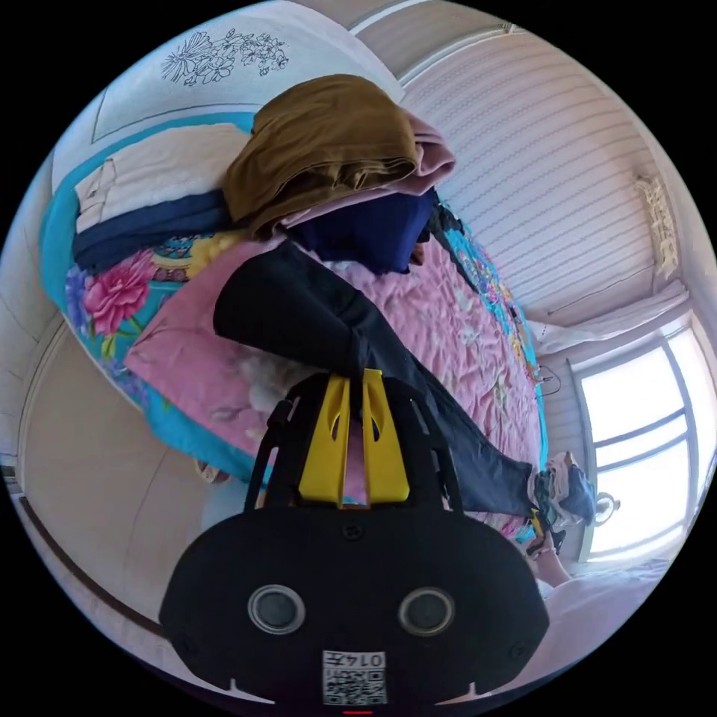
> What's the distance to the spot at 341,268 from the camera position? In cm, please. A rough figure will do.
35 centimetres.
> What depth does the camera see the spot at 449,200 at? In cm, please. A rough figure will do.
147 centimetres.
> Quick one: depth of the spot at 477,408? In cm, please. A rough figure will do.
53 centimetres.
